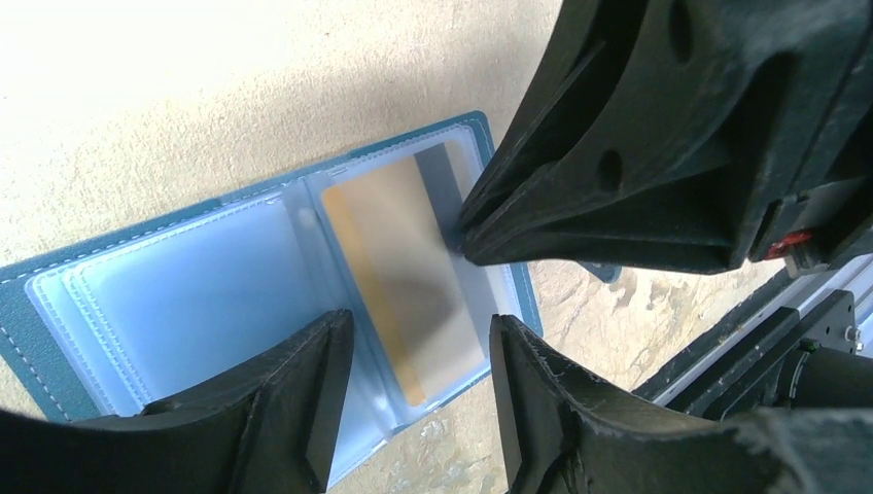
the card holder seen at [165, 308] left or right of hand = Left
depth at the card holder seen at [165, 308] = 12.7 centimetres
